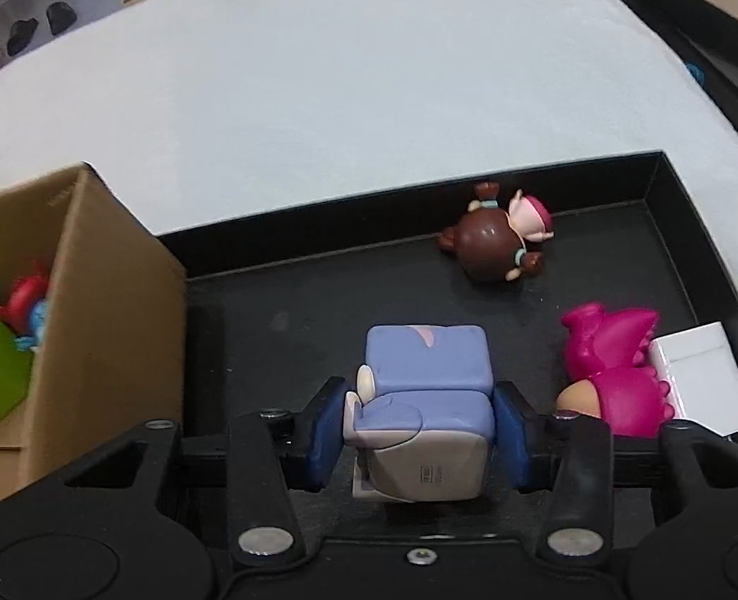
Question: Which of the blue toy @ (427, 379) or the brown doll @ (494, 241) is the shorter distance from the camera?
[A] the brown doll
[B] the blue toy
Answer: [B]

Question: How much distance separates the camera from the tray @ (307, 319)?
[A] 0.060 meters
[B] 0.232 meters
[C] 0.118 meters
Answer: [B]

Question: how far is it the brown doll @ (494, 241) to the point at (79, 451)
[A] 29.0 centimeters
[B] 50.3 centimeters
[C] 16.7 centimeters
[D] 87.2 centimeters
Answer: [C]

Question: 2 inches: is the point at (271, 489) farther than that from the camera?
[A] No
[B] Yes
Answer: [B]

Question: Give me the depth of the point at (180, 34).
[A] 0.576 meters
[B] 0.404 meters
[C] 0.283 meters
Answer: [B]

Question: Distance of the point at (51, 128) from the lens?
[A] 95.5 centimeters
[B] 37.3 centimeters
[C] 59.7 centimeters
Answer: [B]

